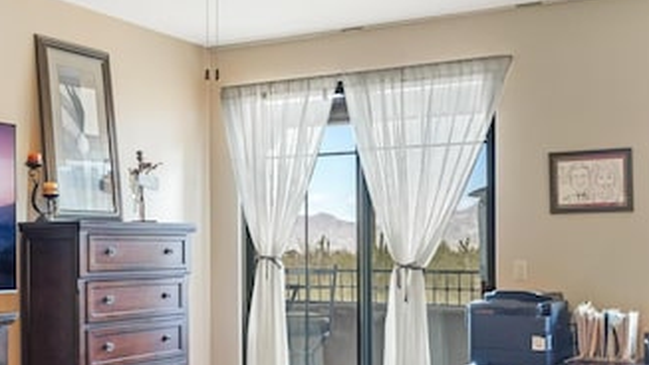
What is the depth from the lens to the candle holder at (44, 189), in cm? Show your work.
Edge pixels: (39, 152), (46, 218)
True size across the view ≈ 35.0 cm
Size in pixels = √((46 - 39)² + (218 - 152)²) = 66 px
Focal length ≈ 860 px
Depth = focal length · true size / size in pixels = 860 · 35.0 / 66 = 456.1 cm
